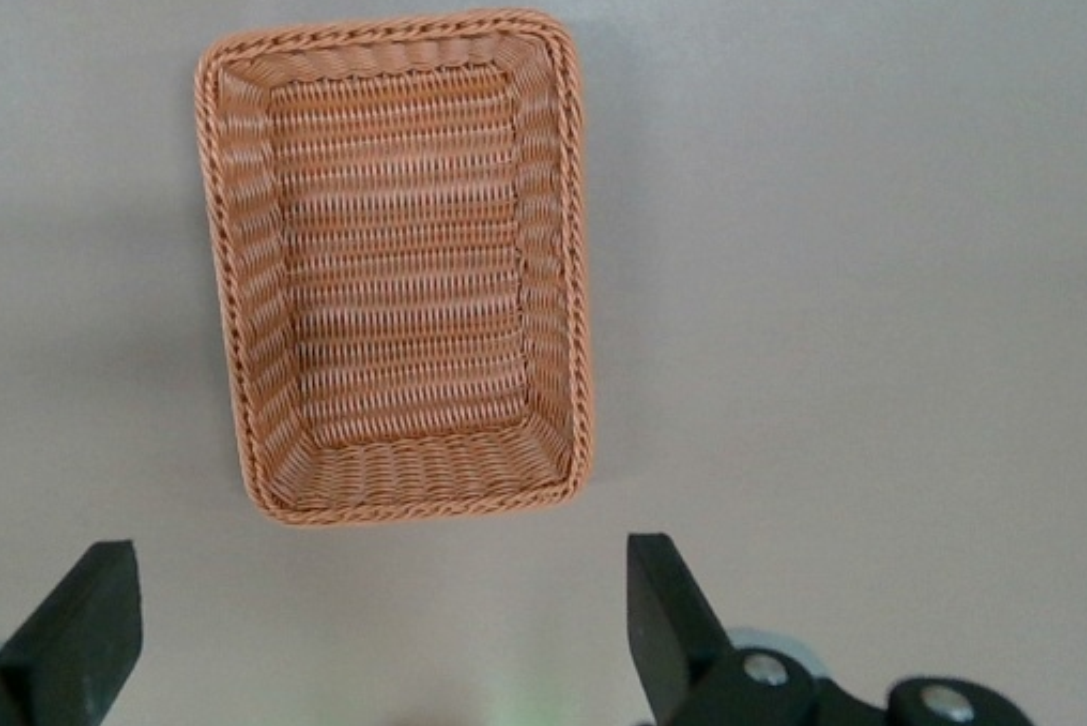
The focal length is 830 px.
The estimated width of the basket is nine inches.
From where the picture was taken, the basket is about twenty-three inches away.
